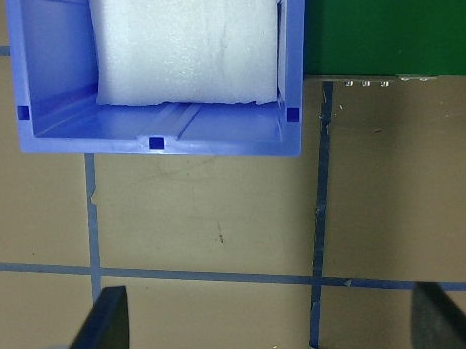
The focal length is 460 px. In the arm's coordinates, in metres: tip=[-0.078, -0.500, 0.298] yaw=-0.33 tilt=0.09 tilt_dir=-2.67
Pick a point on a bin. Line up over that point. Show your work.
Bin: at (152, 143)
Where the gripper would land: (262, 132)
Offset right in the picture ≈ -0.077 m
Offset up in the picture ≈ 0.019 m, after correcting for the viewing angle (in raw pixels, the point is below the landing spot)
Picture right, in the arm's axes = (cos(yaw), sin(yaw)) = (cos(-0.33), sin(-0.33)) = (0.946, -0.324)
Picture up, in the arm's axes = (-sin(yaw), cos(yaw)) = (0.324, 0.946)
Move = offset right × picture right + offset up × picture up = -0.077 × (0.946, -0.324) + 0.019 × (0.324, 0.946) = (-0.067, 0.043) m
New position = tip + move = (-0.078, -0.500) + (-0.067, 0.043) = (-0.145, -0.457) m
Length of the move = √((-0.067)² + 0.043²) = 0.080 m
Lined up already (within 0.02 m)? 0.080 ≥ 0.02, so no
